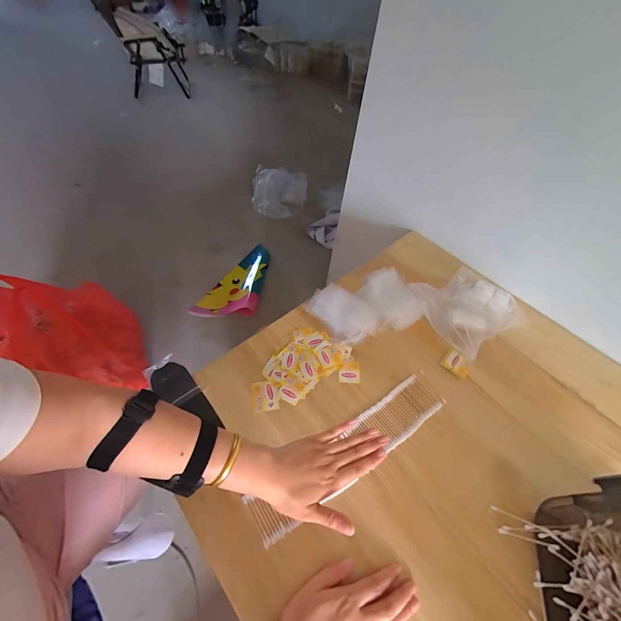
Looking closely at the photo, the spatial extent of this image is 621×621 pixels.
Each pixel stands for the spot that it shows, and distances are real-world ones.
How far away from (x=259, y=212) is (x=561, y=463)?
1.501 m

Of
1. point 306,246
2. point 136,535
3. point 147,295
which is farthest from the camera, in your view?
point 306,246

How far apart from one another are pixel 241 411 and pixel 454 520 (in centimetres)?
36.3

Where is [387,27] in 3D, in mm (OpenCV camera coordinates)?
(163, -597, 620)

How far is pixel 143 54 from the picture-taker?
1791mm

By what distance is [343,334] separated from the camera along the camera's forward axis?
23.32 inches

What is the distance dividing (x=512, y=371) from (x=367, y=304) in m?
0.311

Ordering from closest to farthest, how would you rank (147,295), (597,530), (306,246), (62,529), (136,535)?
(62,529)
(597,530)
(136,535)
(147,295)
(306,246)

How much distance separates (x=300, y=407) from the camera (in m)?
0.509

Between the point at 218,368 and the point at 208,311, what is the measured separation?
0.750 metres

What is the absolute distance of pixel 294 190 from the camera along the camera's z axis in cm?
156.4

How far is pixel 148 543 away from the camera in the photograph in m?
0.569

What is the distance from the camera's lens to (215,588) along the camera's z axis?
74.3cm

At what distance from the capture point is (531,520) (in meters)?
0.423

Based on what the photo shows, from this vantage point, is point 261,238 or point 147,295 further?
point 261,238

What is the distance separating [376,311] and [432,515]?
0.358 metres

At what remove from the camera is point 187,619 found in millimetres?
701

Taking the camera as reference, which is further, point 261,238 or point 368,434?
point 261,238

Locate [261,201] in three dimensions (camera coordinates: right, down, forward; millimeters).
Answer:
(-257, -569, 1530)

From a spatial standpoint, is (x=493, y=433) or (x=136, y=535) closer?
(x=493, y=433)

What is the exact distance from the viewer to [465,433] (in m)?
0.497

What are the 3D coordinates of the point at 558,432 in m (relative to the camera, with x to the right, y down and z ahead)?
(0.427, 0.210, 0.505)

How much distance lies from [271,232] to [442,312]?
1086 mm
